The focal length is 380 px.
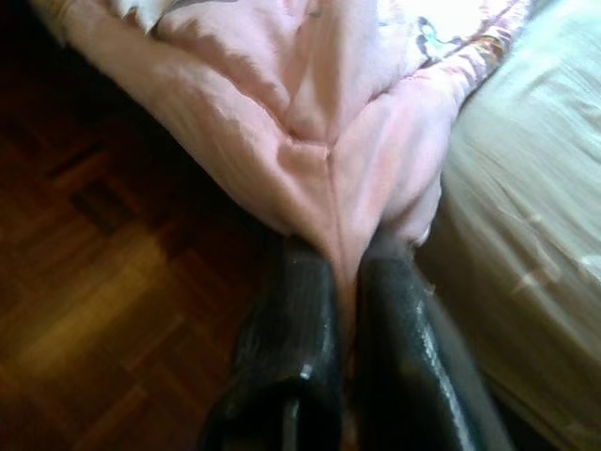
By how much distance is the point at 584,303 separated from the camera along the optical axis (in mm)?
402

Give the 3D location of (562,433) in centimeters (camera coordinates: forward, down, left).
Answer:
(47.6, 27.2, -34.2)

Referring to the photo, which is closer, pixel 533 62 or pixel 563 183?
pixel 563 183

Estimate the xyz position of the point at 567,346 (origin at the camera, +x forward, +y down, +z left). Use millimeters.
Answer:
(404, 136, -298)

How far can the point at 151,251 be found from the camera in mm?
804

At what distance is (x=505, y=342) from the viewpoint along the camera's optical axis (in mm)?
436

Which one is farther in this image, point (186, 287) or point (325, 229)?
point (186, 287)

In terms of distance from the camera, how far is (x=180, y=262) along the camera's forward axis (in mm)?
807

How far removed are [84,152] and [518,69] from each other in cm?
86.6

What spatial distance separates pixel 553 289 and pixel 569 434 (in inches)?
8.41

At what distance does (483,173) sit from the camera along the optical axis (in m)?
0.442

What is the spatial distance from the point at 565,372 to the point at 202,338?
0.619 meters

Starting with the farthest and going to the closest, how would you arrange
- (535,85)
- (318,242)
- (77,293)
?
(77,293), (535,85), (318,242)

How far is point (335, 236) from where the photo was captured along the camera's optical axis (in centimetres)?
7.1

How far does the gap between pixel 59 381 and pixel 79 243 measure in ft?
0.899

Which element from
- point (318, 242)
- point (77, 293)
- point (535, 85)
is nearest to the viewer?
point (318, 242)

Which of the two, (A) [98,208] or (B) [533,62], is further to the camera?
(A) [98,208]

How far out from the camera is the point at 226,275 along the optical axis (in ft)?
2.674

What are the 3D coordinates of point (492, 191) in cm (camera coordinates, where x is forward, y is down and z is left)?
(43.4, -3.7, -23.0)

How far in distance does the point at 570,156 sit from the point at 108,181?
2.808 ft

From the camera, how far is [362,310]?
64 mm

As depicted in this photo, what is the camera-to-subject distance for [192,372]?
75.4 centimetres

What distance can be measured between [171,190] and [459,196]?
2.089ft
